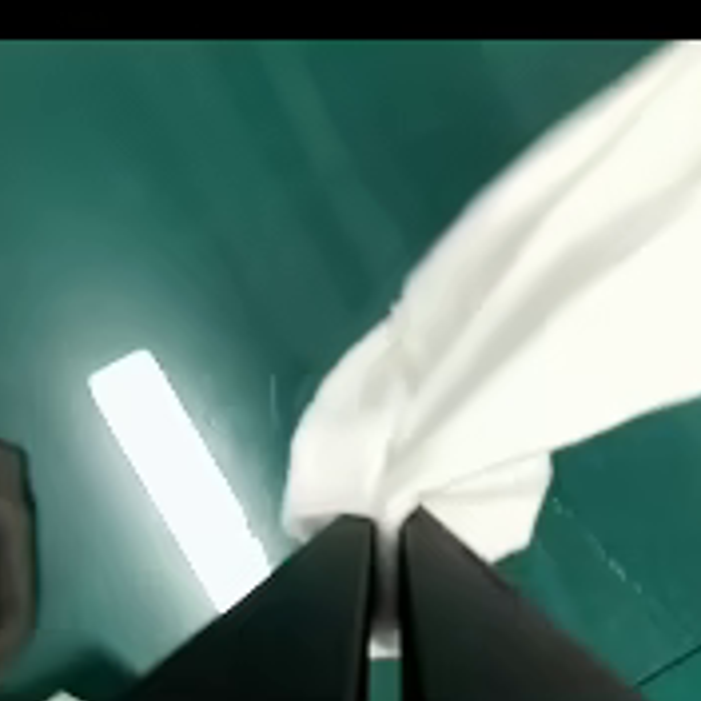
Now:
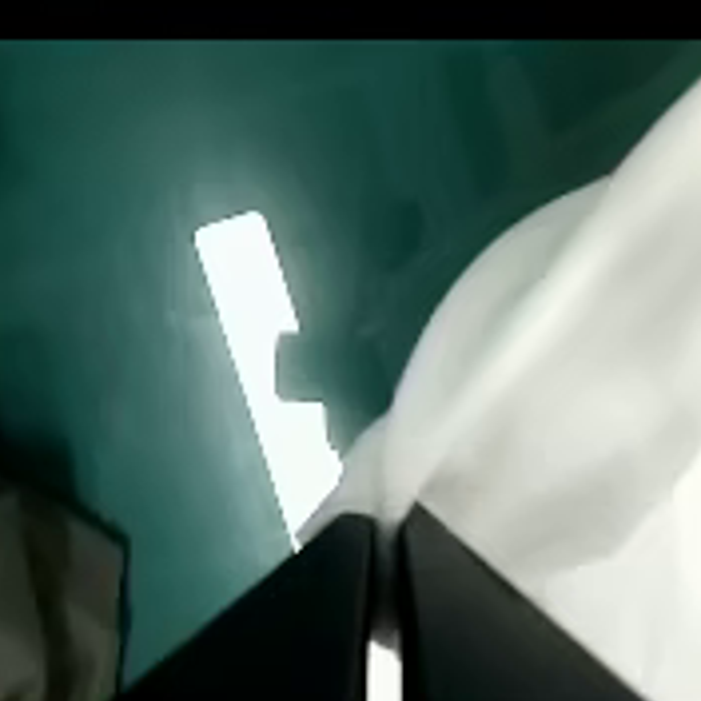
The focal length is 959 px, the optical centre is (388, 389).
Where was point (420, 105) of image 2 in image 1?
[164, 119]
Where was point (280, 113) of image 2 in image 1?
[71, 142]
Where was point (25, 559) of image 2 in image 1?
out of view
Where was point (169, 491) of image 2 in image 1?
[45, 418]
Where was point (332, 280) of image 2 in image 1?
[130, 245]
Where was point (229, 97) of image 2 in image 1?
[34, 139]
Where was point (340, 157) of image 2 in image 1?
[118, 163]
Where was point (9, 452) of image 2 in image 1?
out of view
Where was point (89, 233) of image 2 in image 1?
out of view
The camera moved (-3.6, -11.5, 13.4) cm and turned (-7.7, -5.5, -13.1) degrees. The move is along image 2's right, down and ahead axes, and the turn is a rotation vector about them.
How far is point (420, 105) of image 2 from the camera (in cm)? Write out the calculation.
In image 1: (164, 119)
Lens distortion: small
Corrected for the turn = (164, 119) rotated by (7.7, 5.5, 13.1) degrees = (334, -56)
Disparity in y = -56 - 105 = -161 px
Pixels from centre = -56 - 389 = -445 px
Depth = (focal length · move down - pixels from centre · move ahead) / disparity = (959 · (-11.5) - (-445) · 13.4) / (-161) = (-11028.5 - (-5963)) / (-161) = -5065.5 / (-161) = 31.5 cm
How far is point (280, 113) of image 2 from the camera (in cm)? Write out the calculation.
In image 1: (71, 142)
Lens distortion: small
Corrected for the turn = (71, 142) rotated by (7.7, 5.5, 13.1) degrees = (237, -50)
Disparity in y = -50 - 113 = -163 px
Pixels from centre = -50 - 389 = -439 px
Depth = (focal length · move down - pixels from centre · move ahead) / disparity = (959 · (-11.5) - (-439) · 13.4) / (-163) = (-11028.5 - (-5882.6)) / (-163) = -5145.9 / (-163) = 31.6 cm
